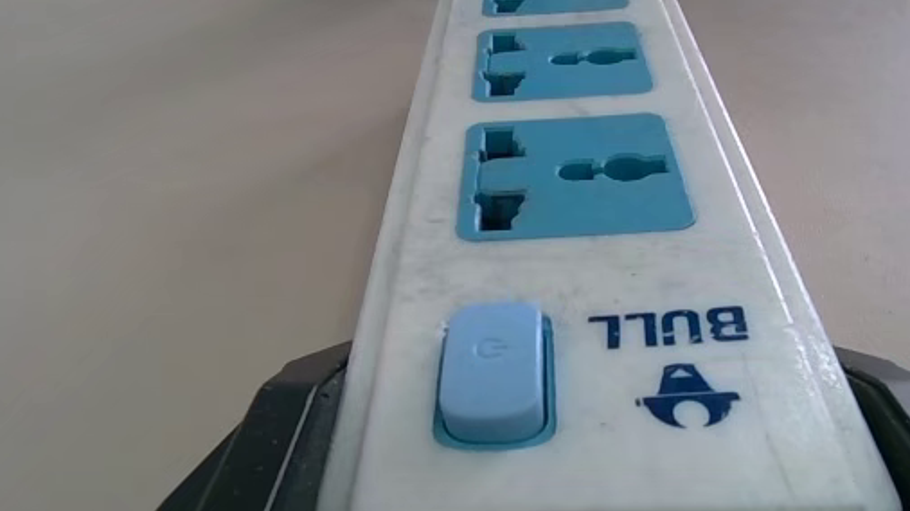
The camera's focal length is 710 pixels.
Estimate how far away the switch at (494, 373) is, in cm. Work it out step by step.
True size ≈ 1.1 cm
Endpoints: (441, 373), (544, 373)
Size in pixels = 544 − 441 = 103 px
Distance from the camera = focal length × true size ÷ size in pixels = 710 × 1.1 ÷ 103 = 7.6 cm
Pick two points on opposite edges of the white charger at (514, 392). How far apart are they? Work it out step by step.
True size ≈ 5.9 cm
Endpoints: (326, 476), (793, 268)
Size in pixels = √((793 − 326)² + (476 − 268)²) = 511 px
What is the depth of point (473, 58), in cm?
14.2
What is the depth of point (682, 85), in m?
0.124
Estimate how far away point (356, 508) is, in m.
0.066
